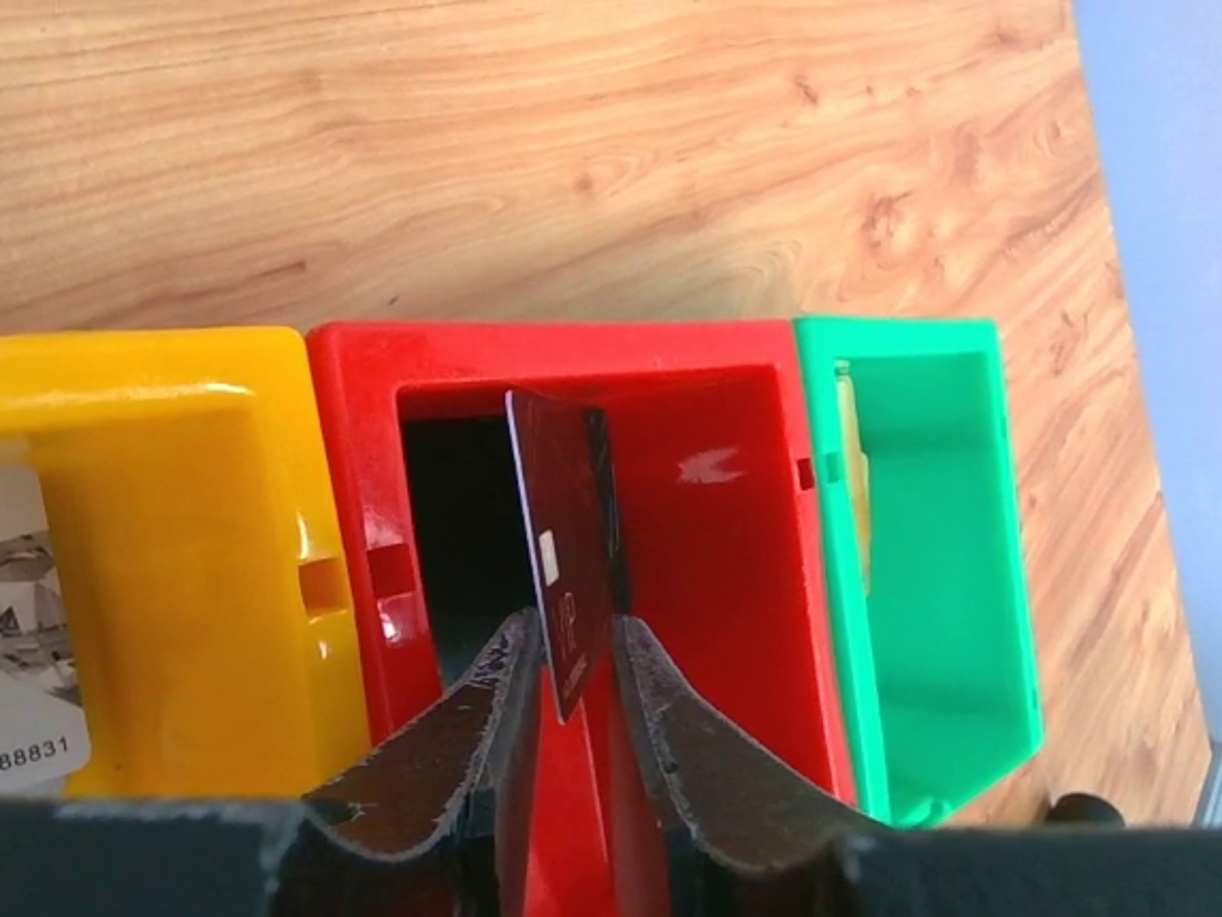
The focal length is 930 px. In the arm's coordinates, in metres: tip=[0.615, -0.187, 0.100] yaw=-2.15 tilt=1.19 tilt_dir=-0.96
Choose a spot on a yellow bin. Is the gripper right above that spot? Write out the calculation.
Yellow bin: at (222, 534)
Spot straight below the gripper: (328, 634)
Error right in the picture ~ -0.052 m
Error up in the picture ~ 0.012 m
Picture right, in the arm's axes = (cos(yaw), sin(yaw)) = (cos(-2.15), sin(-2.15)) = (-0.547, -0.837)
Picture up, in the arm's axes = (-sin(yaw), cos(yaw)) = (0.837, -0.547)
Move = error right * picture right + error up * picture up = -0.052 * (-0.547, -0.837) + 0.012 * (0.837, -0.547) = (0.038, 0.037) m
New position = tip + move = (0.615, -0.187) + (0.038, 0.037) = (0.653, -0.150) m
Distance to move = sqrt(0.038**2 + 0.037**2) = 0.053 m
Lined up (within 0.02 m)? 0.053 >= 0.02, so no
